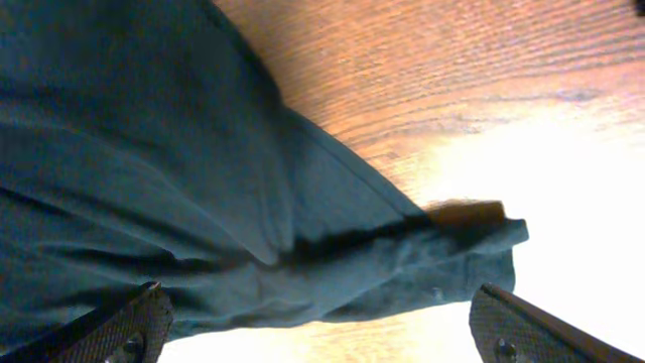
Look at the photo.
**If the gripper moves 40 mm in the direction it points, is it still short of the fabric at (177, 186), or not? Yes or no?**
yes

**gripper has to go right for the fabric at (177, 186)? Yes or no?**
no

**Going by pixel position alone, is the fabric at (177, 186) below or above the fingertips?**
above

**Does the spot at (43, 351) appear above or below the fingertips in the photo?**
below

